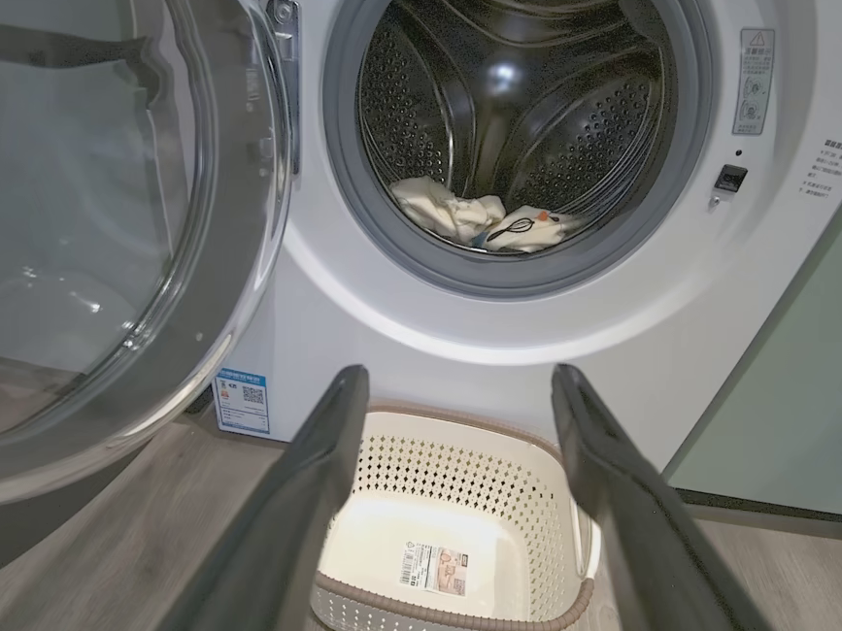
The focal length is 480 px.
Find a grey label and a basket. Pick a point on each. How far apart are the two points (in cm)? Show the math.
Grey label: pixel (755, 76), depth: about 36.5 cm
Basket: pixel (463, 619), depth: about 38.7 cm
Offset in the image plane: about 49.6 cm
Depth offset = 38.7 - 36.5 = 2.2 cm
Total distance = sqrt(offset in the image plane^2 + depth offset^2) = sqrt(49.6^2 + 2.2^2) = 49.6 cm
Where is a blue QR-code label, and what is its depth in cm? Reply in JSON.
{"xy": [243, 402], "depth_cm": 61.2}
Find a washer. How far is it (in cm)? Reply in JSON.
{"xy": [307, 291], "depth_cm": 49.9}
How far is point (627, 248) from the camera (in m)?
0.46
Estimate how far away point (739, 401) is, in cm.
53.6
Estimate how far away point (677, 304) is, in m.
0.47
